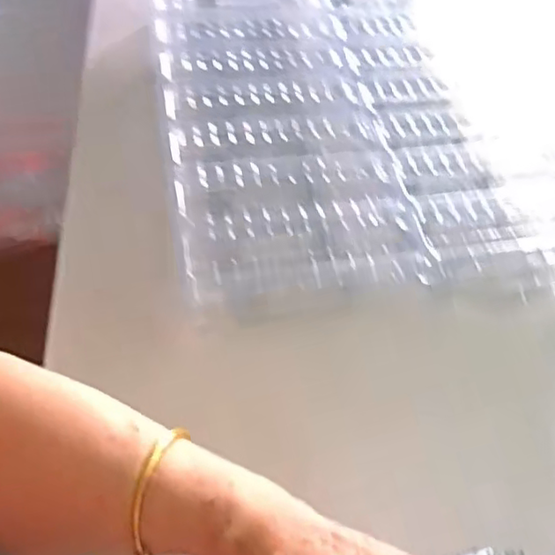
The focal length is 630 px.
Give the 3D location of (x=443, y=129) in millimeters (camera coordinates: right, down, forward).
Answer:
(149, -132, 545)

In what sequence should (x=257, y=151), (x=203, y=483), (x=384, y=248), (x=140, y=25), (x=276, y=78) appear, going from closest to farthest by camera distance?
(x=203, y=483), (x=384, y=248), (x=257, y=151), (x=276, y=78), (x=140, y=25)

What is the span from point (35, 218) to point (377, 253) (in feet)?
1.57

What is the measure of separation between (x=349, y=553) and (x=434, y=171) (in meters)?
0.34

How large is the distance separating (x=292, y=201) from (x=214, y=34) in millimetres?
236

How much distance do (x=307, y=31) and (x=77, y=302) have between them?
357mm

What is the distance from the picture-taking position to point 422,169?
0.51m

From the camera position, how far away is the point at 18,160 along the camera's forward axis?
683mm

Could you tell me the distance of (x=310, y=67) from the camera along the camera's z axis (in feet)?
1.96

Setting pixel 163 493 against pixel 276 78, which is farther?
pixel 276 78

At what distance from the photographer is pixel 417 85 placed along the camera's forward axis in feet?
1.90

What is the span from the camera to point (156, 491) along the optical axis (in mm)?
319

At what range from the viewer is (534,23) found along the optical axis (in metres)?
0.99

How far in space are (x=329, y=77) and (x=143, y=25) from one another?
237mm

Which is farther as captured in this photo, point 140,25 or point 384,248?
point 140,25

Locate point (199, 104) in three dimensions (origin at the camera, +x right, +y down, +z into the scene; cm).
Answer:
(-6.8, -15.5, 56.0)

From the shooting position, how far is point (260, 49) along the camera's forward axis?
603 millimetres

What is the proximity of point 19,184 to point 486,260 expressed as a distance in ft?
1.65

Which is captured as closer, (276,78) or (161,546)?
(161,546)

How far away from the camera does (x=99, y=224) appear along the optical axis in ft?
1.66

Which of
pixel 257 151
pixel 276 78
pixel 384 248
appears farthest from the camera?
pixel 276 78

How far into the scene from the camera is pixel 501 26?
989 millimetres

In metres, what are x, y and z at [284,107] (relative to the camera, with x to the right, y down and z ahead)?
(0.007, -0.153, 0.559)
